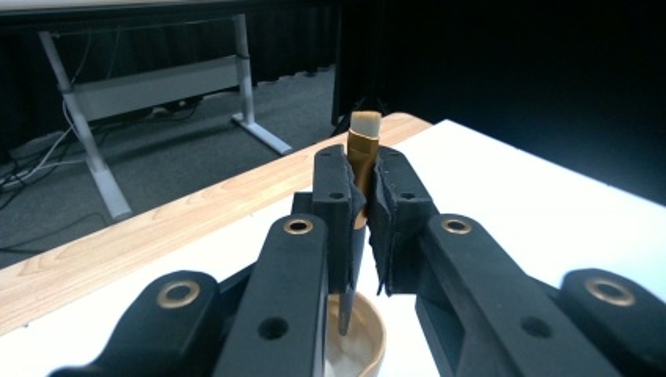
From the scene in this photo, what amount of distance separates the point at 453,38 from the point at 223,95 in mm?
1612

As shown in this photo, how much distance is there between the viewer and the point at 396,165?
0.10 meters

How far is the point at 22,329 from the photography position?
257 millimetres

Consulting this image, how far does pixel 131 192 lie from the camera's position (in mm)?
1398

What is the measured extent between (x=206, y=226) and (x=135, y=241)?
2.80 inches

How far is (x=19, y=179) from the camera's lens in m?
1.43

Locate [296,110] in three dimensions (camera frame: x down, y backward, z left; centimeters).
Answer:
(-48.5, -212.2, 23.0)

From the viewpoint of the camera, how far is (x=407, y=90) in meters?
1.32

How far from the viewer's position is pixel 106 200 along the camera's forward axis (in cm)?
129.8

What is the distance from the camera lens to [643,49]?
731 millimetres

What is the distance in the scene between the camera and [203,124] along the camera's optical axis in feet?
6.25

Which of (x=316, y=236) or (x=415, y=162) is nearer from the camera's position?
(x=316, y=236)

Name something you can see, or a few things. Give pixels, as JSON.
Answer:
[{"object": "slim brush", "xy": [357, 228]}]

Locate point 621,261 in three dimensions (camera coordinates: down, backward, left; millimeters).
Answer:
(75, -348, -297)

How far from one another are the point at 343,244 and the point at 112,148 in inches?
75.57

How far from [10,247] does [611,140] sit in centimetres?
184.8

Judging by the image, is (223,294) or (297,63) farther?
(297,63)

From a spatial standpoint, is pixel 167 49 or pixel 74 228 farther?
pixel 167 49
